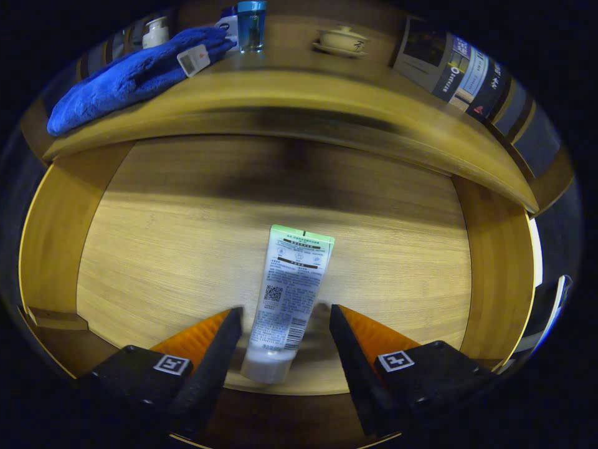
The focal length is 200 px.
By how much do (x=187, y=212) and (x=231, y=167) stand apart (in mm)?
74

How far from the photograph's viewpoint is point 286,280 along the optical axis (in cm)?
15.9

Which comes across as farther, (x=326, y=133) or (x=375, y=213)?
(x=375, y=213)

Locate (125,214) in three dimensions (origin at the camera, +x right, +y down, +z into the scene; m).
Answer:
(-0.202, -0.017, 0.174)

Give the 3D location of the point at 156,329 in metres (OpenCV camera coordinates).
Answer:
(-0.134, 0.114, 0.132)

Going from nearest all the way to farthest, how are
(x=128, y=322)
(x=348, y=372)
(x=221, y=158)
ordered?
1. (x=348, y=372)
2. (x=128, y=322)
3. (x=221, y=158)

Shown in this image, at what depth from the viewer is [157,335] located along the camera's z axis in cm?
13.0

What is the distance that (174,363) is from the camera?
0.054 metres

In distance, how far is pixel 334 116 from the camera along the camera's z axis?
8.4 cm

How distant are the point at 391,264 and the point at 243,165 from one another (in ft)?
0.643

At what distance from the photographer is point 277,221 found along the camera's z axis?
190 mm

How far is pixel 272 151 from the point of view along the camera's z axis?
0.223 metres

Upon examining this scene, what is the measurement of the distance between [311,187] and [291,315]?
0.142 metres

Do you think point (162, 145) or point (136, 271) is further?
point (162, 145)

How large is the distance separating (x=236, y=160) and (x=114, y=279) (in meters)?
0.207

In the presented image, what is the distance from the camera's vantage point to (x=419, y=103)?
0.113m

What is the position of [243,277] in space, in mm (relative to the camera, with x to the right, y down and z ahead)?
(-47, 53, 166)

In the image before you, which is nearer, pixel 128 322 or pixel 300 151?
pixel 128 322

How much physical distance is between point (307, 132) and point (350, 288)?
0.149m

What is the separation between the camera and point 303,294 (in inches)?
6.16

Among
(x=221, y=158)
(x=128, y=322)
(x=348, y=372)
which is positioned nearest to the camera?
(x=348, y=372)

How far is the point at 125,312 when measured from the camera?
13.1 cm

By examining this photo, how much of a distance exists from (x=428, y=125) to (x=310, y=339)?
8.32 inches
